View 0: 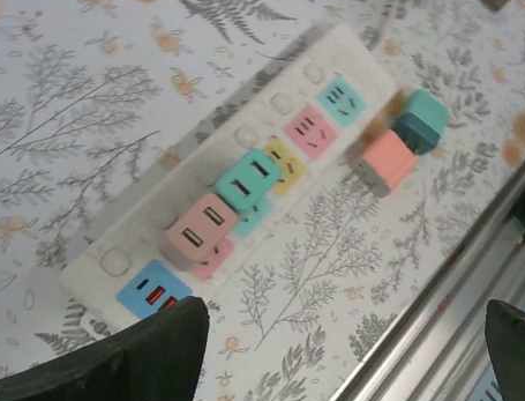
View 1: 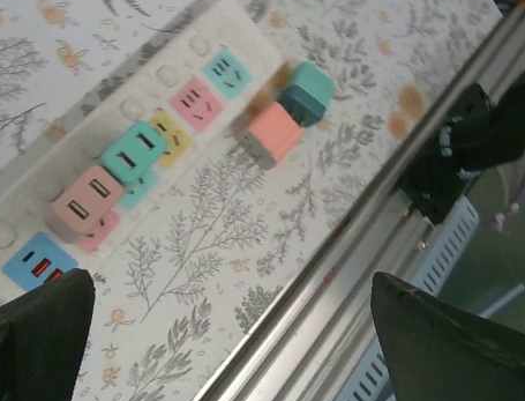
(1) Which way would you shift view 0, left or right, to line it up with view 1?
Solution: left
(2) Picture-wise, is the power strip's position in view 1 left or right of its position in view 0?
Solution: left
